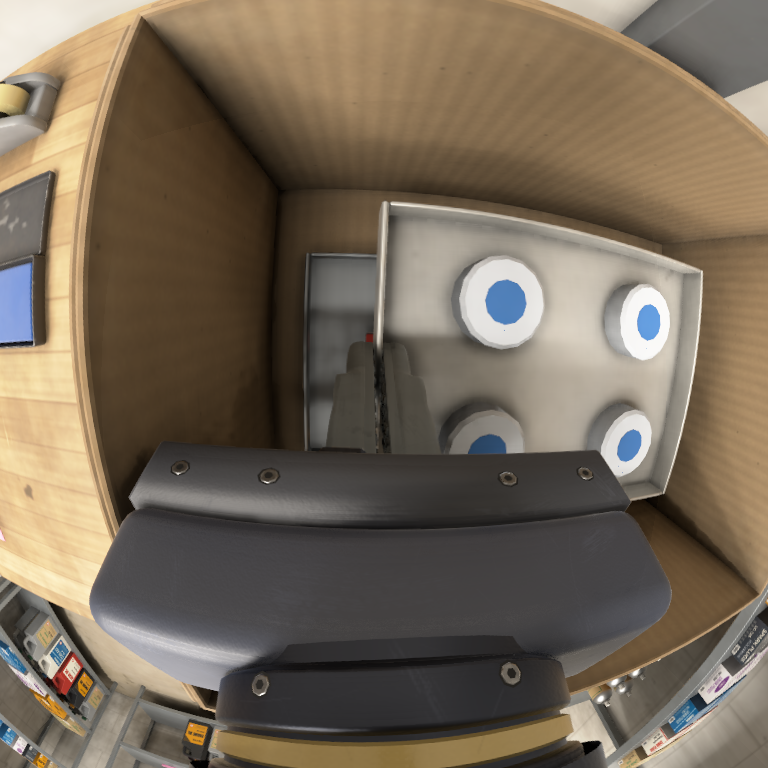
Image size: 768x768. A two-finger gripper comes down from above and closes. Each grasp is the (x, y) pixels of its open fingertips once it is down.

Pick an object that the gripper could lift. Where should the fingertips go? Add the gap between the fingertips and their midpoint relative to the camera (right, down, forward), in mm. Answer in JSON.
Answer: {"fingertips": [[574, 331], [674, 299]], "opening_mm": 85, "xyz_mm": [139, -40, 167]}

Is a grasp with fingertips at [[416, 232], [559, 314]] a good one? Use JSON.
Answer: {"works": false, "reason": "blocked"}

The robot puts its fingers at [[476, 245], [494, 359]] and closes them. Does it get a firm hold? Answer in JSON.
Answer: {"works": true}

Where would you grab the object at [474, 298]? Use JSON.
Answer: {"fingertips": [[486, 245], [501, 356]]}

